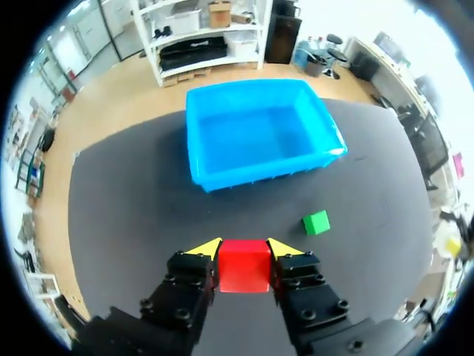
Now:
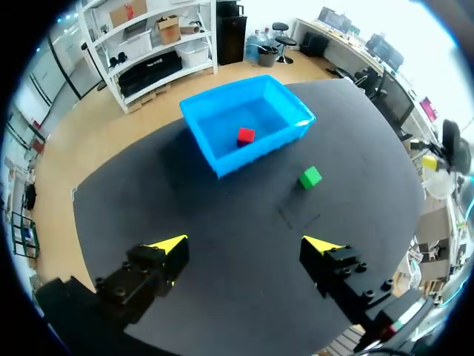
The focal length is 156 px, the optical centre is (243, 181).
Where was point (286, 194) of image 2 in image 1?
[280, 234]
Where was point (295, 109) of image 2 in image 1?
[325, 132]
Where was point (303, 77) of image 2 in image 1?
[344, 96]
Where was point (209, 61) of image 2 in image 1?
[255, 56]
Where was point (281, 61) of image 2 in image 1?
[328, 74]
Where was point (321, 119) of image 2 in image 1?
[352, 152]
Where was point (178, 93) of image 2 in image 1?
[216, 79]
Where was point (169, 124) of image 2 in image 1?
[178, 112]
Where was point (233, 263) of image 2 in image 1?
hidden
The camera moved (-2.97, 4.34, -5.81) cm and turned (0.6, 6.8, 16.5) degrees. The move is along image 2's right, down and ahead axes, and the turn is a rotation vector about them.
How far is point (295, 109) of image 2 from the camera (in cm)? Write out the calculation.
Same point in image 1: (325, 132)
Lens distortion: too large to triangulate
Depth by eye ~ 30.4 cm
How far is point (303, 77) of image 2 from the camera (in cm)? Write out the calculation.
Same point in image 1: (344, 96)
Lens distortion: too large to triangulate
Depth by eye ~ 159.4 cm
